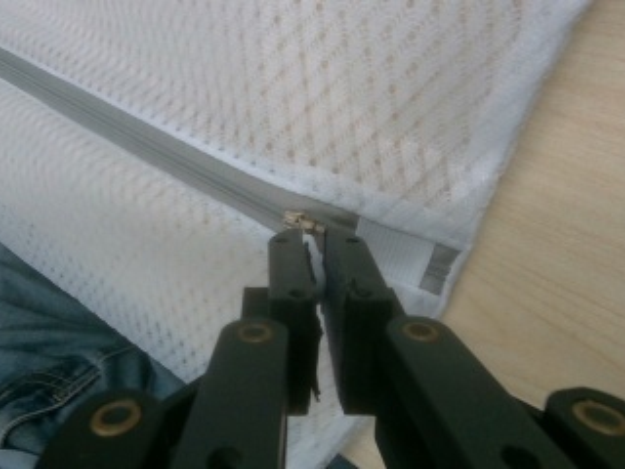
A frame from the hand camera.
What's the camera's distance to the point at x=63, y=262? A rough figure will do. Write numbers in words.
Answer:
twenty-one centimetres
Estimate how far from the lens the point at x=270, y=38 is. A rough figure will do. Write numbers in words.
Answer:
seventeen centimetres
camera to the point at x=594, y=202 distance pls
A rough figure will do. Write numbers in words.
Answer:
thirteen centimetres
Tell me the distance from the viewpoint to the point at x=280, y=255. A rough figure will do. Write numbers in words.
Answer:
ten centimetres
dist the point at x=594, y=202 to the point at x=280, y=255? A rough figure will do. Write numbers in words.
Answer:
ten centimetres
